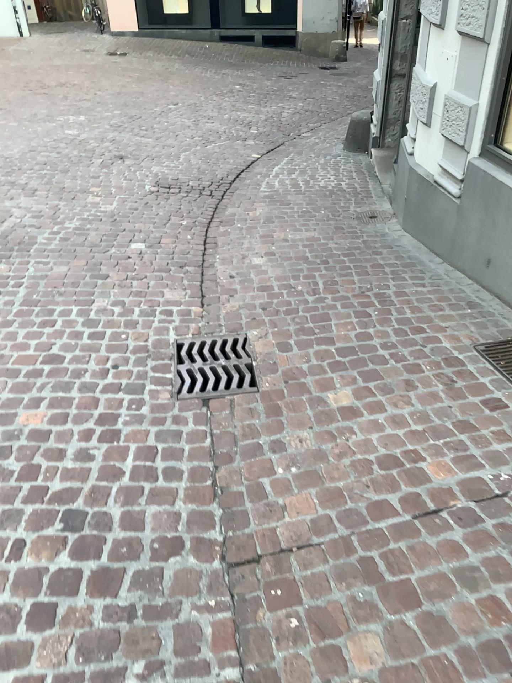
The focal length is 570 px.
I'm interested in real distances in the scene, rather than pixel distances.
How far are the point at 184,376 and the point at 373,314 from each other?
1062 millimetres

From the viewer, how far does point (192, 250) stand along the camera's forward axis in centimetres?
381

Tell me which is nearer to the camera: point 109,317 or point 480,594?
point 480,594

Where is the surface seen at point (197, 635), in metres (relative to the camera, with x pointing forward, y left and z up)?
(1.52, 0.15, -0.80)

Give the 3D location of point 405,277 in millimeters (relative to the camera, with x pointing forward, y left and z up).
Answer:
(3369, -887, 334)

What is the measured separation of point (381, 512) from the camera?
1.85 metres

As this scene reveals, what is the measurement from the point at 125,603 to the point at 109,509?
1.18 feet

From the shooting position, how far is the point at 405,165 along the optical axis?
399 cm

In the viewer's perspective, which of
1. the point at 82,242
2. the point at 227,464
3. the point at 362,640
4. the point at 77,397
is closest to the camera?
the point at 362,640

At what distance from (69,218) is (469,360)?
304 cm

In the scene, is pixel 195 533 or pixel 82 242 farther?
pixel 82 242

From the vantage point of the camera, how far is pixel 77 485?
77.6 inches

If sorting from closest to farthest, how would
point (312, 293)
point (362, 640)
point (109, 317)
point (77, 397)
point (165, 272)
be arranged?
point (362, 640), point (77, 397), point (109, 317), point (312, 293), point (165, 272)

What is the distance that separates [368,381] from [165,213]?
253 cm

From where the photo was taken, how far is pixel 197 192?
4879mm

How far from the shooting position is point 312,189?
493 centimetres

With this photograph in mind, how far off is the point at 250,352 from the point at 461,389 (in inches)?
38.3

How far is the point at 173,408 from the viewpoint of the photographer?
2.39m

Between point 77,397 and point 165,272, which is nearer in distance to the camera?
point 77,397

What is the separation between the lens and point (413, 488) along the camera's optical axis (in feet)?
6.33

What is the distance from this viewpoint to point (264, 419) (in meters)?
2.32

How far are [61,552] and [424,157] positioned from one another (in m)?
3.04

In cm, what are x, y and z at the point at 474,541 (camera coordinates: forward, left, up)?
(173, -66, -63)
